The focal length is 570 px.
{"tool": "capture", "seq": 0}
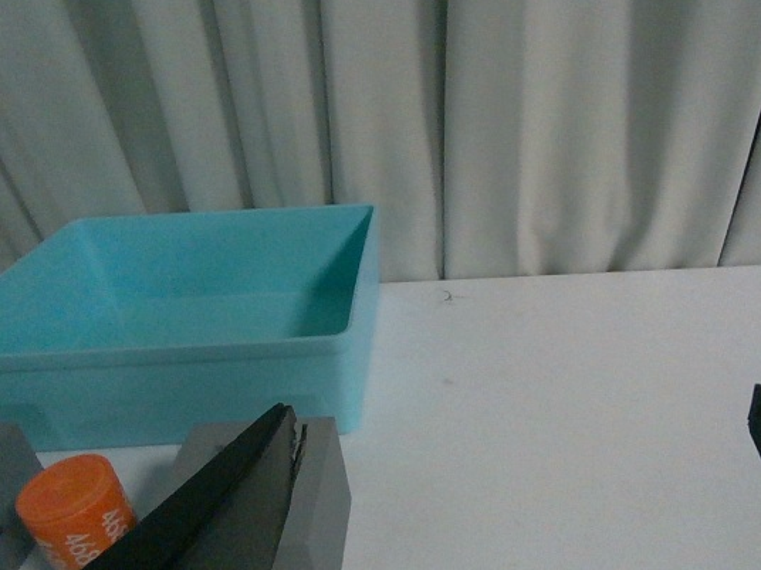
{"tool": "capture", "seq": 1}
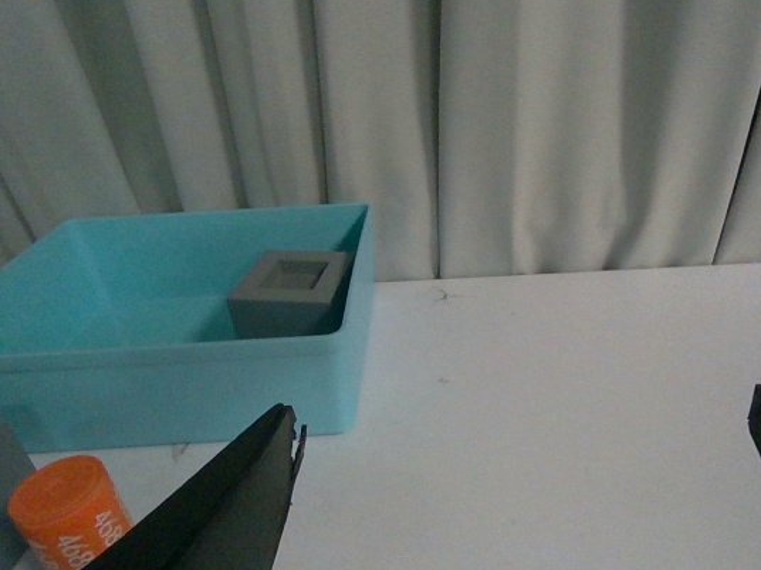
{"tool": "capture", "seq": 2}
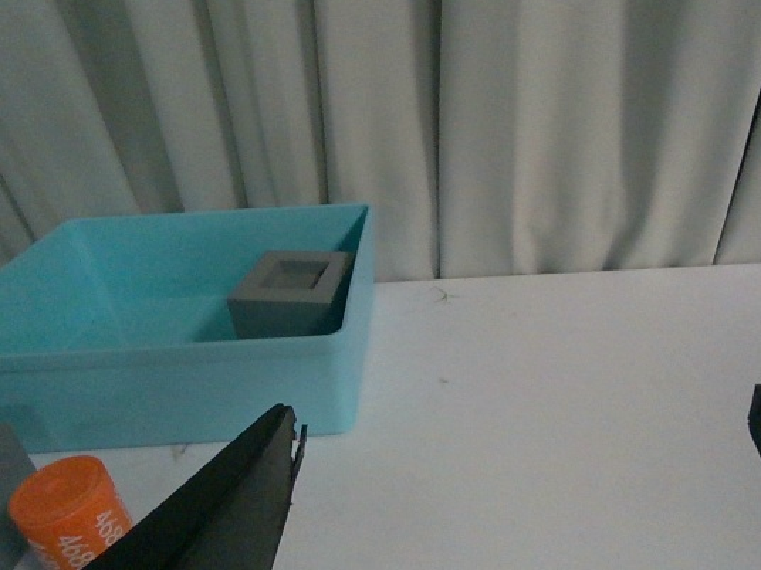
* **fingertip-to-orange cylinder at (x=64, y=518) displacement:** left by 21.7 centimeters, down by 19.0 centimeters, forward by 11.9 centimeters
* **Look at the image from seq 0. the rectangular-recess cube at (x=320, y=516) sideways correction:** left by 8.1 centimeters
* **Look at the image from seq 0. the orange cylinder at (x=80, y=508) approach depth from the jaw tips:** 12.5 centimeters
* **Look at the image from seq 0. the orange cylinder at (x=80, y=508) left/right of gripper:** left
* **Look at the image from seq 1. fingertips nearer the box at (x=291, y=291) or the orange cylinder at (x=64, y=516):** the orange cylinder
